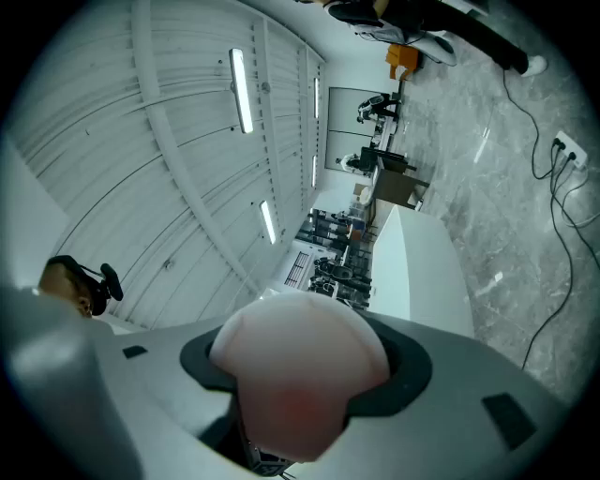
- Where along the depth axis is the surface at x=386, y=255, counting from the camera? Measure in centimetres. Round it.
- 129 centimetres.
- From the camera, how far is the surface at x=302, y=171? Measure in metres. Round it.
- 4.58 metres.
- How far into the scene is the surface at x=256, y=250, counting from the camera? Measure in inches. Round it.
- 133 inches.
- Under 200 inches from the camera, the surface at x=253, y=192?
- Yes.
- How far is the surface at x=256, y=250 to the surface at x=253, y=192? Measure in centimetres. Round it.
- 140 centimetres.
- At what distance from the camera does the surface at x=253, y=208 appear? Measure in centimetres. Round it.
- 283 centimetres.
